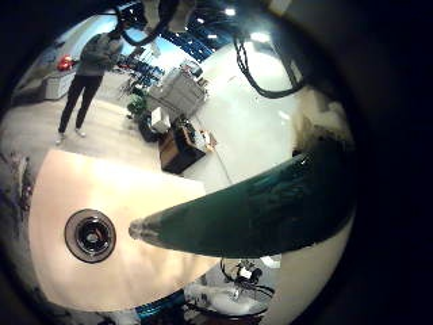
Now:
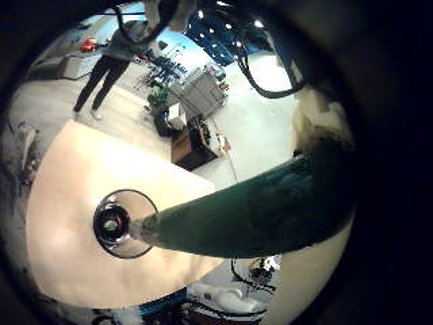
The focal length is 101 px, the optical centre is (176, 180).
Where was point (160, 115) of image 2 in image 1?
[143, 122]
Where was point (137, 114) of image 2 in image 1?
[120, 124]
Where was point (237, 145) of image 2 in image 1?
[224, 140]
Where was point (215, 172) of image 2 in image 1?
[205, 170]
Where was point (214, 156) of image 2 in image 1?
[202, 153]
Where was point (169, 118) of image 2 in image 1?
[153, 123]
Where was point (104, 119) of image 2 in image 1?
[89, 135]
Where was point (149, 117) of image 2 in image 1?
[133, 124]
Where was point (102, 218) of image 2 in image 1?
[83, 232]
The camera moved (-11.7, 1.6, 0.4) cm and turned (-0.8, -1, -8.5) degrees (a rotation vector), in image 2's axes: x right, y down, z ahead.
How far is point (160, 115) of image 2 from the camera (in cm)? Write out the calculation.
Match in image 1: (143, 122)
Lens distortion: too large to triangulate
Estimated depth ≈ 176.3 cm
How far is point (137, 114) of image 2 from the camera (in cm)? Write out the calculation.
Match in image 1: (120, 124)
Lens distortion: too large to triangulate
Estimated depth ≈ 164.9 cm
